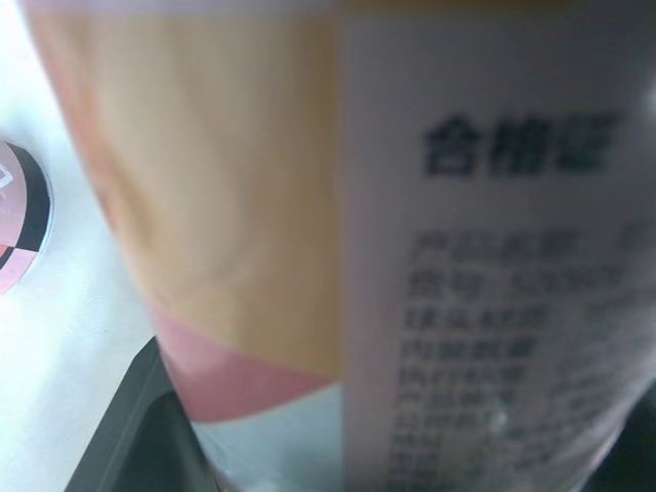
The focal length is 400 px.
Pixel (110, 76) lies at roughly 5.3 cm from the camera.
The image puts pixel (318, 312) at a depth of 5.2 cm.
In camera coordinates, pixel (462, 60) has a depth of 4.1 cm.
The camera sees pixel (148, 165) at a depth of 5.4 cm.
Looking through the camera, pixel (318, 429) is about 5.9 cm away.
